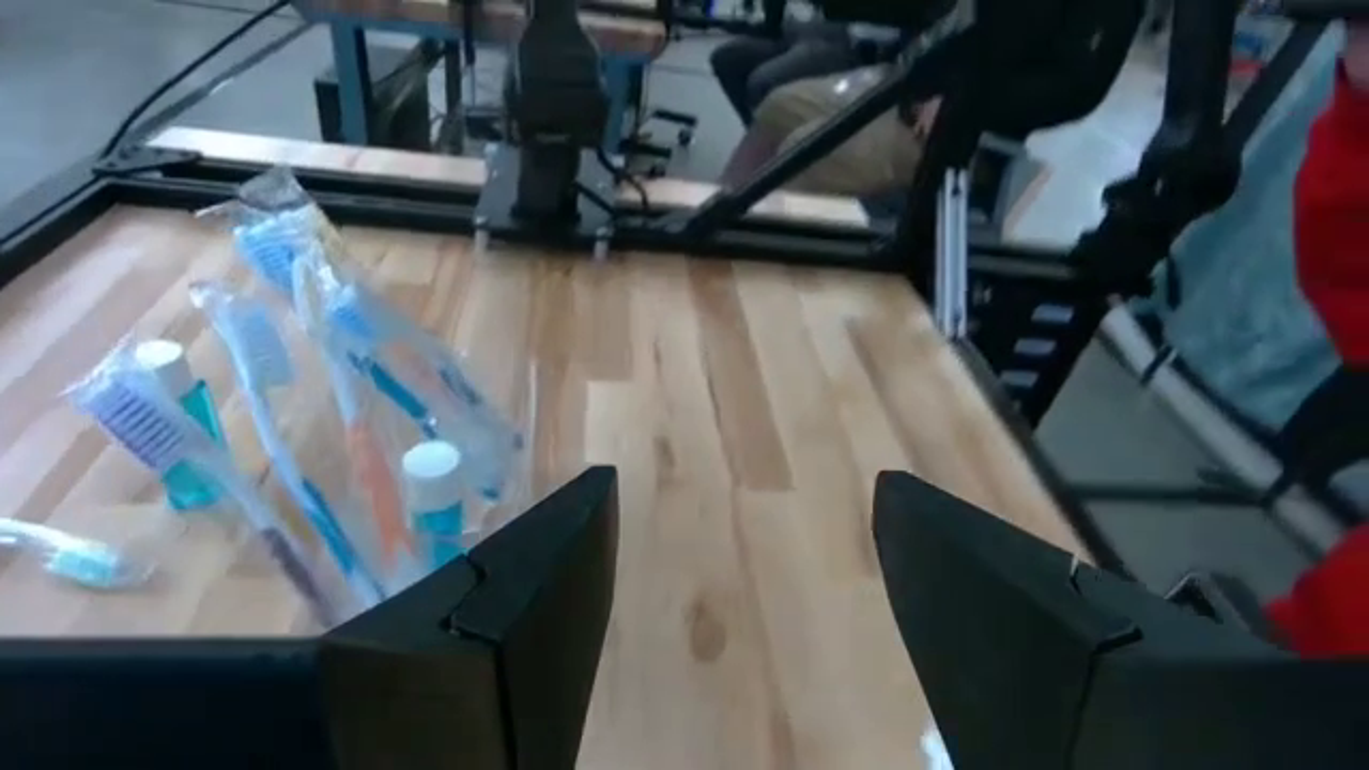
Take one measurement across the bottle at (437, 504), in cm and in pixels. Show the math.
True size ≈ 2.3 cm
Edge pixels: (407, 506), (462, 504)
Size in the image = √((462 - 407)² + (506 - 504)²) = 55 px
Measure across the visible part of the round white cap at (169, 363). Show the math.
True size ≈ 2.8 cm
Edge pixels: (146, 342), (193, 385)
Size in the image = √((193 - 146)² + (385 - 342)²) = 64 px
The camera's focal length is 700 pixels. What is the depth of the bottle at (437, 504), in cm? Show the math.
Depth = focal length × true size / size in the image = 700 × 2.3 / 55 = 29.3 cm
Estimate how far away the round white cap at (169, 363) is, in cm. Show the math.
Depth = focal length × true size / size in the image = 700 × 2.8 / 64 = 30.6 cm
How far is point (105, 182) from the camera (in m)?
0.579
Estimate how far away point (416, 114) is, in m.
2.164
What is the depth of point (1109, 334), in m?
2.616
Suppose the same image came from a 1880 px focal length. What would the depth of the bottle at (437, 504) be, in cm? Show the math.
Depth = focal length × true size / size in the image = 1880 × 2.3 / 55 = 78.6 cm
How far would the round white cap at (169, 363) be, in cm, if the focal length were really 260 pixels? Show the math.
Depth = focal length × true size / size in the image = 260 × 2.8 / 64 = 11.4 cm
